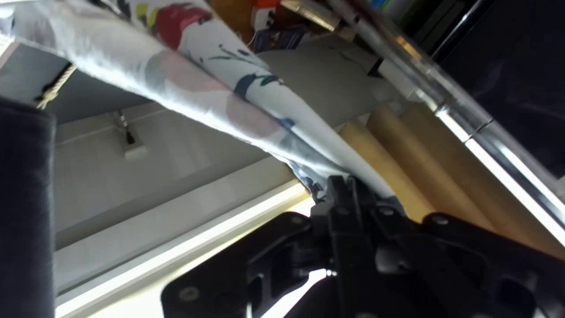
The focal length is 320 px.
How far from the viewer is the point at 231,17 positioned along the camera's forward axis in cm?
137.3

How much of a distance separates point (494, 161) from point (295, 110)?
17.3cm

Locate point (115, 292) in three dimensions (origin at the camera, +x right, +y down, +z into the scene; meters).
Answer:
(-0.481, 0.375, 0.917)

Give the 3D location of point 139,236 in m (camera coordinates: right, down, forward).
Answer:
(-0.449, 0.237, 0.998)

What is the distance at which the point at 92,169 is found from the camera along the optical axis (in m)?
1.112

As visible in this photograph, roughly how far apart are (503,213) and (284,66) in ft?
3.416

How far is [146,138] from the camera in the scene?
120.3 cm

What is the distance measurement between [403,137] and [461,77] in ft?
1.381

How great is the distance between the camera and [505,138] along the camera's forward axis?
0.237 metres

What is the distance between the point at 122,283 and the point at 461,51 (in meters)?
1.357

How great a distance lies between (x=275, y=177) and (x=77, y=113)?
1.985 feet

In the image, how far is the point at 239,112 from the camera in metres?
0.158

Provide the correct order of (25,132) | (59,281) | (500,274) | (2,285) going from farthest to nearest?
(59,281) > (25,132) > (2,285) > (500,274)

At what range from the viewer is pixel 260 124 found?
15.8cm

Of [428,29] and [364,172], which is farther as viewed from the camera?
[428,29]

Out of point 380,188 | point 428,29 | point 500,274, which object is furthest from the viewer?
point 428,29

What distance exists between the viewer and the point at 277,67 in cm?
149.9

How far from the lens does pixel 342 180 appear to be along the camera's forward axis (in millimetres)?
158

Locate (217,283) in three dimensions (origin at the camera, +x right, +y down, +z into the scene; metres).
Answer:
(-0.018, 0.034, 0.088)

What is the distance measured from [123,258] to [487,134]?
1001 millimetres

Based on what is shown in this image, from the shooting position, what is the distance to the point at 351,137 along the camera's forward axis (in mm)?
999

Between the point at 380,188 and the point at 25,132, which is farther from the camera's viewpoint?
the point at 25,132
